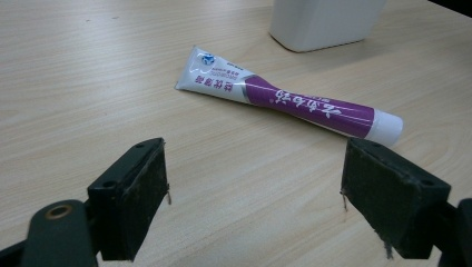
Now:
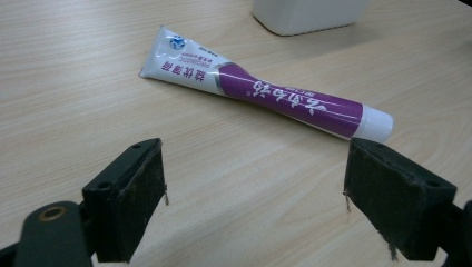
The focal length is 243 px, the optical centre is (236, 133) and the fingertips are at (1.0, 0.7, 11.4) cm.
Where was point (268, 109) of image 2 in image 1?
[289, 115]
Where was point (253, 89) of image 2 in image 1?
[275, 97]
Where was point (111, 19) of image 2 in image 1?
[148, 42]
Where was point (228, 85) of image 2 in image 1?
[253, 93]
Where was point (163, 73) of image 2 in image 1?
[196, 86]
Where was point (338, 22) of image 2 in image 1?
[349, 39]
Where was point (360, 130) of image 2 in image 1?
[372, 132]
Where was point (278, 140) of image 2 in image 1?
[298, 142]
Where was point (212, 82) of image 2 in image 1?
[239, 92]
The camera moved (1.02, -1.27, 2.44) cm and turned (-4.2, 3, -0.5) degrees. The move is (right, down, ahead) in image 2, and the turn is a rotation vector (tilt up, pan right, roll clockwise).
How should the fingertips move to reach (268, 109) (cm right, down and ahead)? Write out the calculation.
Same point in image 1: (289, 115)
Lens distortion: small
Without the rotation = (289, 115) rotated by (4.2, -3, 0.5) degrees = (276, 98)
Shift in y = 98 - 109 = -11 px
Pixels from centre = 98 - 133 = -35 px
Depth = (focal length * move down - pixels from centre * move ahead) / shift = (243 * (-1.27) - (-35) * 2.44) / (-11) = (-308.61 - (-85.4)) / (-11) = -223.21 / (-11) = 20.3 cm
Right of the camera = (x - centre x) * depth / focal length = (268 - 236) * 20.3 / 243 = 2.7 cm
Down from the camera = (y - centre y) * depth / focal length = (109 - 133) * 20.3 / 243 = -2.0 cm
From the fingertips = (right, down, depth) - fingertips = (2.7, -2.0, 20.3) - (1.0, 0.7, 11.4) = (1.7, -2.7, 8.9) cm
Between the fingers? no
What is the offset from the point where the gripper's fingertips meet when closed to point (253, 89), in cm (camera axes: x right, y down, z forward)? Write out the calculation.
Same point in image 1: (275, 97)
Lens distortion: small
Without the rotation = (275, 97) rotated by (4.2, -3, 0.5) degrees = (263, 79)
Shift in x = 263 - 253 = 10 px
Pixels from centre = 263 - 236 = 27 px
Depth = (focal length * move right - pixels from centre * move ahead) / shift = (243 * 1.02 - 27 * 2.44) / 10 = (247.86 - 65.88) / 10 = 181.98 / 10 = 18.2 cm
Right of the camera = (x - centre x) * depth / focal length = (253 - 236) * 18.2 / 243 = 1.3 cm
Down from the camera = (y - centre y) * depth / focal length = (89 - 133) * 18.2 / 243 = -3.3 cm
From the fingertips = (right, down, depth) - fingertips = (1.3, -3.3, 18.2) - (1.0, 0.7, 11.4) = (0.3, -4.0, 6.8) cm
Between the fingers? no
